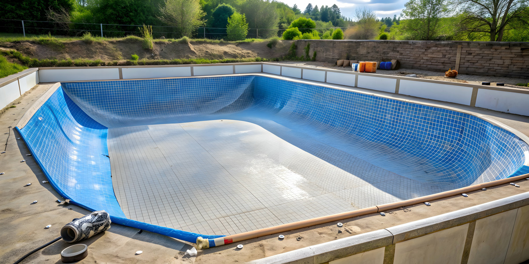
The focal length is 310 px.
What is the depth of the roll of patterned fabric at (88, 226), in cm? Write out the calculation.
Opposite edges: (61, 237), (109, 217)
Physical size ~ 27.3 cm
Size in the image = sqrt((109 - 61)**2 + (237 - 217)**2) = 52 px
Distance = focal length * physical size / size in the image = 310 * 27.3 / 52 = 162.8 cm
